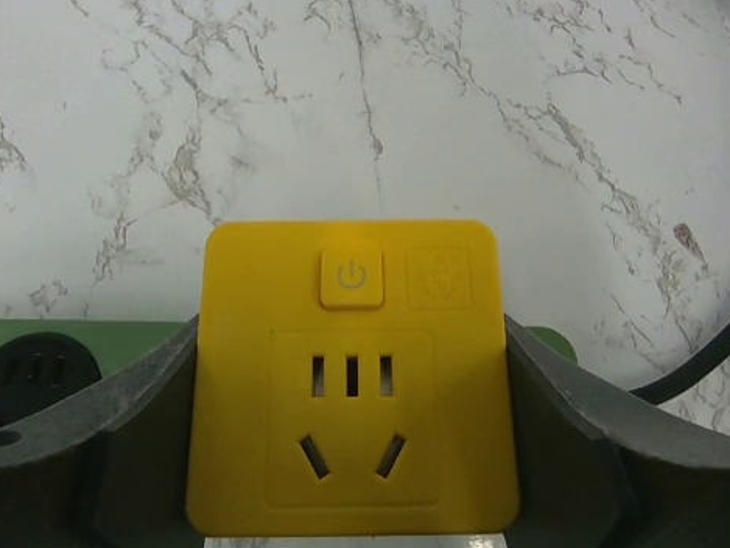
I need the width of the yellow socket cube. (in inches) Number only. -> 2.3
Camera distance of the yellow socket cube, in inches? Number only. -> 4.6
